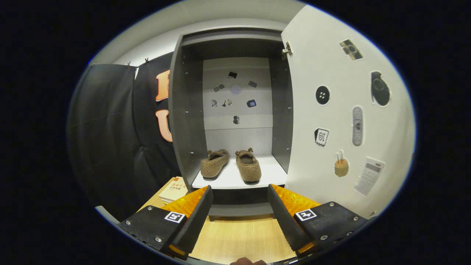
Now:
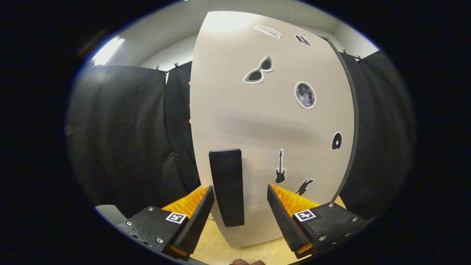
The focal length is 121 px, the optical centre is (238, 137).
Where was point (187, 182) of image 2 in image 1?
[159, 177]
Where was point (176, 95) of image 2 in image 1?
[143, 89]
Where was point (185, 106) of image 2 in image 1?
[151, 99]
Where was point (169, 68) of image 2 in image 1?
[139, 63]
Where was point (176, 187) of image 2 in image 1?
[149, 182]
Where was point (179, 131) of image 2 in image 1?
[146, 125]
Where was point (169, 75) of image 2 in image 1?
[139, 70]
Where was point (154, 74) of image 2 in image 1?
[125, 70]
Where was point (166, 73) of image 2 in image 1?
[136, 68]
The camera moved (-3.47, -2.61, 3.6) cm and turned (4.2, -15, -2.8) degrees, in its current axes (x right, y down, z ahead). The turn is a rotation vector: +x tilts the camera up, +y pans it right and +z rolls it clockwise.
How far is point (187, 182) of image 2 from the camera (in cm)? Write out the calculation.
In image 1: (159, 177)
Lens distortion: too large to triangulate
Depth: about 96.0 cm
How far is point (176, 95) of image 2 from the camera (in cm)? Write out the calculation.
In image 1: (143, 89)
Lens distortion: too large to triangulate
Depth: about 89.3 cm
